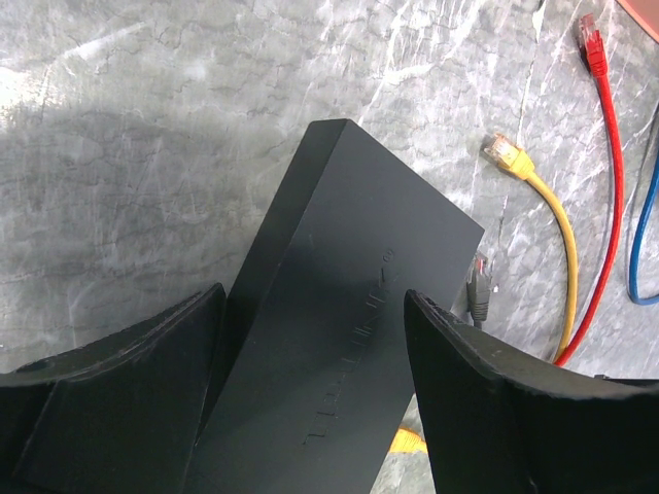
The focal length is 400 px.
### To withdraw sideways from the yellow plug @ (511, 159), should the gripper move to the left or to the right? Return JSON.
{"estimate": "left"}

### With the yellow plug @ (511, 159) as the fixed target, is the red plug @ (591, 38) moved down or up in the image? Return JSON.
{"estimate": "down"}

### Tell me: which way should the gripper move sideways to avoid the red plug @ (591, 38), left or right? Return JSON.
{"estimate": "left"}

